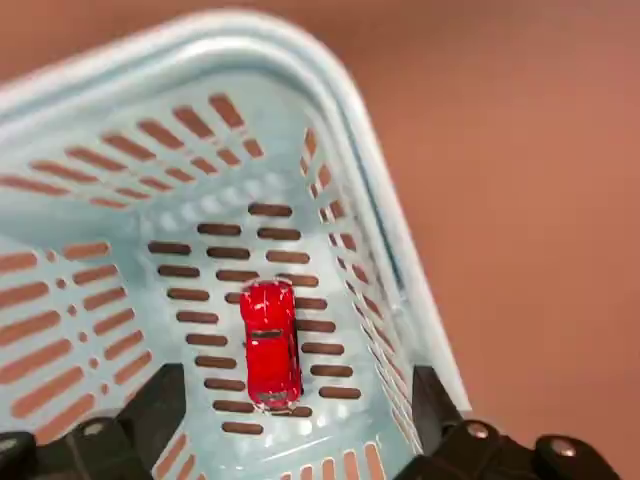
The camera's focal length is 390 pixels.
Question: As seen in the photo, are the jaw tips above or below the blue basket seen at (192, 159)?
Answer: Below.

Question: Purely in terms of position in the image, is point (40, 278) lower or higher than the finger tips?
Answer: Higher.

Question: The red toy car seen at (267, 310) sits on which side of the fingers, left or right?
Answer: Left.

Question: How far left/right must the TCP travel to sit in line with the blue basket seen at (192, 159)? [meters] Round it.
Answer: Left: 0.08 meters.

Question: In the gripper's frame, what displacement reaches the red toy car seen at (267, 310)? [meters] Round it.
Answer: Left: 0.04 meters, down: 0.02 meters, forward: 0.15 meters.

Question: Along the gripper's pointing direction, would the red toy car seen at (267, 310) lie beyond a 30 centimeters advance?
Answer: No.

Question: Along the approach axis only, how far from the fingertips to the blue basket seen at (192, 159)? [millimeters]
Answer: 123 millimeters.

